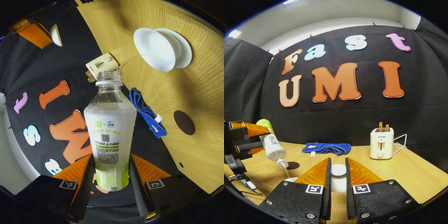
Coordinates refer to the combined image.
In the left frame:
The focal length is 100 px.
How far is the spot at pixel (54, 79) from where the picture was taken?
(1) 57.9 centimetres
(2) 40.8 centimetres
(1)
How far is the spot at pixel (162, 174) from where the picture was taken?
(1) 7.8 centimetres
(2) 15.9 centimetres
(1)
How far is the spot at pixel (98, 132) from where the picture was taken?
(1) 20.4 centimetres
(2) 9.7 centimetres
(2)
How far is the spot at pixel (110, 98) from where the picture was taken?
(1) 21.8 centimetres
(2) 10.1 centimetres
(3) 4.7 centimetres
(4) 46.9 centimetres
(2)
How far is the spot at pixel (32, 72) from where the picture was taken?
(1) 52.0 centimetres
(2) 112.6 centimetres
(1)
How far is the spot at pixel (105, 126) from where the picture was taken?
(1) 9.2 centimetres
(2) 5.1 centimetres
(1)
